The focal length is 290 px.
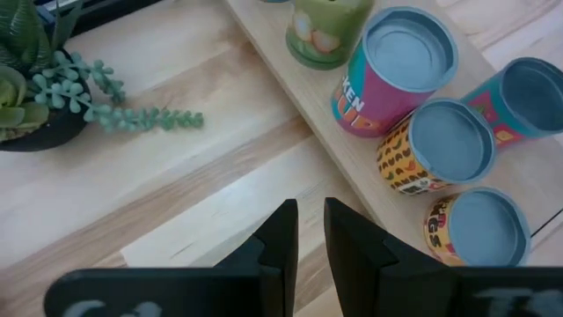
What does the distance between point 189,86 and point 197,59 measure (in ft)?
0.11

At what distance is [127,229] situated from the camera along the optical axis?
25.9cm

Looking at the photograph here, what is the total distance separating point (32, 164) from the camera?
0.873ft

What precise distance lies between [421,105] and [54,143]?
30.5cm

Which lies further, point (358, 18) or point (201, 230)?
point (201, 230)

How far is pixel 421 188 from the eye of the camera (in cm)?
21.8

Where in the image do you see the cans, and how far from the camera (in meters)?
(444, 144), 0.203 meters

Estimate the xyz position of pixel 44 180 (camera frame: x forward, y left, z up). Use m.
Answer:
(0.263, 0.224, -0.017)

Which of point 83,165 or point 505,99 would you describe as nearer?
point 505,99

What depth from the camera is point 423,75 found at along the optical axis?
191 mm

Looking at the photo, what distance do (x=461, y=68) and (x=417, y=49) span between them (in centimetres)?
12.4

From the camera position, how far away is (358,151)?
0.826ft

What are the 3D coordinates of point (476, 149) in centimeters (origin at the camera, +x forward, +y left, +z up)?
(20.5, -13.9, 0.9)

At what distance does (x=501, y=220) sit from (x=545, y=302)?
0.23 m

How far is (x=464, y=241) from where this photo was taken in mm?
210

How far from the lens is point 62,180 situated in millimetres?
265

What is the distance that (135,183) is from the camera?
270mm
